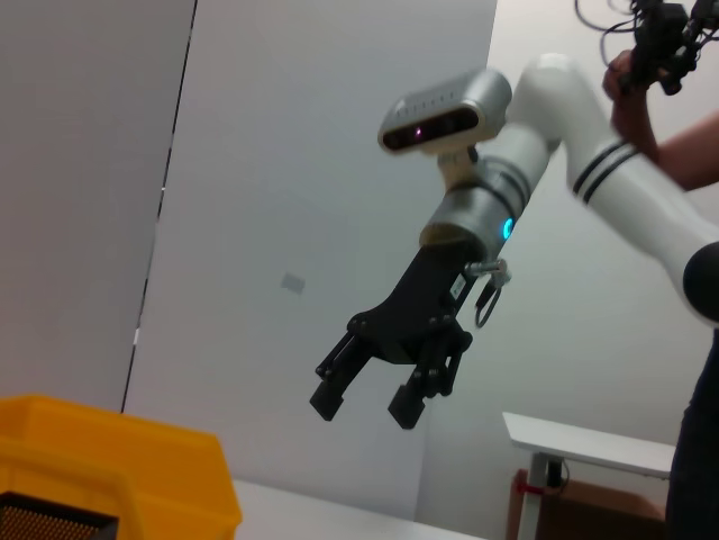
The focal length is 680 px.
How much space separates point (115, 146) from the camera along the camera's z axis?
31.80 inches

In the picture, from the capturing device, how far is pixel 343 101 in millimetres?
890

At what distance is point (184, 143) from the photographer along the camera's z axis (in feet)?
3.030

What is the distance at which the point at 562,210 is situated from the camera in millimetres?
2786

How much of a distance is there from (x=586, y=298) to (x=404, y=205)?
2.088 meters

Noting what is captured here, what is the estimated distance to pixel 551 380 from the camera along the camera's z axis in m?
2.755

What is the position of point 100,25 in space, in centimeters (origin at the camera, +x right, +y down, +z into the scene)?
(-27.2, -26.8, 74.7)

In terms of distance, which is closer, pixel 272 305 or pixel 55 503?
pixel 55 503

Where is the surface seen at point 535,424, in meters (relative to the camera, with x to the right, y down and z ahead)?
(0.626, 0.518, 2.351)

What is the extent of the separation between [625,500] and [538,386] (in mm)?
508

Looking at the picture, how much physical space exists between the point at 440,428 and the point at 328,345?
2060mm

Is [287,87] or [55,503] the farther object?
[287,87]

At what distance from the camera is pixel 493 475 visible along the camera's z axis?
278.5 cm

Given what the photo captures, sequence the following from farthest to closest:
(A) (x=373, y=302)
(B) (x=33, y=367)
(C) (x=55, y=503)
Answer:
(A) (x=373, y=302) → (B) (x=33, y=367) → (C) (x=55, y=503)

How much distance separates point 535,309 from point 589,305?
0.209 metres

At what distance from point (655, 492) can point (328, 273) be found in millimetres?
2476

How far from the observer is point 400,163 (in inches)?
34.42

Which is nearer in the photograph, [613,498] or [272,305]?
[272,305]

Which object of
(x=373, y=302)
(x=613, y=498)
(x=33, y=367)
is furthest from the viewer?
(x=613, y=498)

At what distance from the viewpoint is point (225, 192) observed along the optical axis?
2.986ft

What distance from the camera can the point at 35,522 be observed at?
39.4 cm

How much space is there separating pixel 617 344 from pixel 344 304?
84.82 inches

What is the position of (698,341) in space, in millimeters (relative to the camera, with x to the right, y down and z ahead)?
(1356, 268, 2709)
